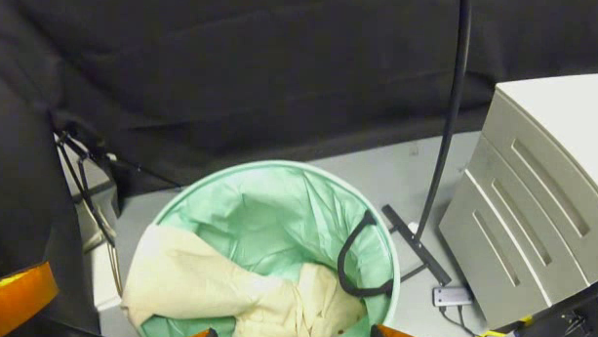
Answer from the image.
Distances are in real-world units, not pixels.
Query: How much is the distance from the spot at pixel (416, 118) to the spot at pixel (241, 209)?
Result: 82.1 centimetres
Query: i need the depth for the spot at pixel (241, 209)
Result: 60.2 centimetres
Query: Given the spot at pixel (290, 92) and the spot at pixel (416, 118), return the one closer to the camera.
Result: The spot at pixel (290, 92)
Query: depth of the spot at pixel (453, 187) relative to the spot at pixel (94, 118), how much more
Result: 20.6 centimetres
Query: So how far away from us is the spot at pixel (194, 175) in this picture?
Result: 113.2 centimetres
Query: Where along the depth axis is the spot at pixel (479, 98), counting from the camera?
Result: 108.8 centimetres
